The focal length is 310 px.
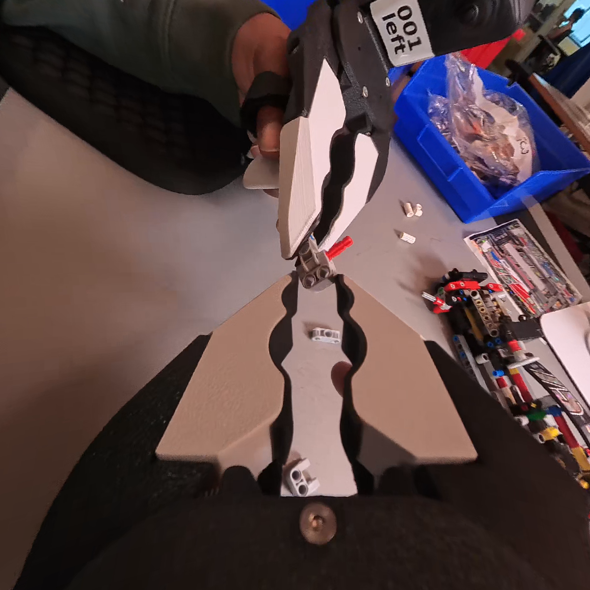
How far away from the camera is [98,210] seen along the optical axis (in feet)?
0.720

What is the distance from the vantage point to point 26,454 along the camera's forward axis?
145 millimetres

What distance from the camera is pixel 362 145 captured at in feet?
0.609

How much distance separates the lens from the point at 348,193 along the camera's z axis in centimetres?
17.0

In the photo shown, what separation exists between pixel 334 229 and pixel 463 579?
14.0cm

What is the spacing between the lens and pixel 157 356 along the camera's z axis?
0.185 meters

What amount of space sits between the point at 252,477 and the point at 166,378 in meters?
0.037

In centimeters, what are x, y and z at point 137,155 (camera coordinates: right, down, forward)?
(-11.1, -10.0, 23.8)

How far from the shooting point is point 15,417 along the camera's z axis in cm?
15.0

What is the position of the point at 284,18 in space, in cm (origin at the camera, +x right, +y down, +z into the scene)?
(-1.0, -40.8, 47.9)

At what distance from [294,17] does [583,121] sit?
2041mm

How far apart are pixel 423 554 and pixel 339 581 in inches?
0.52

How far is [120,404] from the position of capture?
0.546ft

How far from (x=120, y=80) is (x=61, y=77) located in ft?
0.130

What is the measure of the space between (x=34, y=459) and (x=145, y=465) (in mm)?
124

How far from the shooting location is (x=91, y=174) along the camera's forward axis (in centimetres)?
23.1

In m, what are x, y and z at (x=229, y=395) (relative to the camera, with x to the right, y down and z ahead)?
(-0.015, 0.025, 0.077)

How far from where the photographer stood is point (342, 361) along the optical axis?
0.229 meters
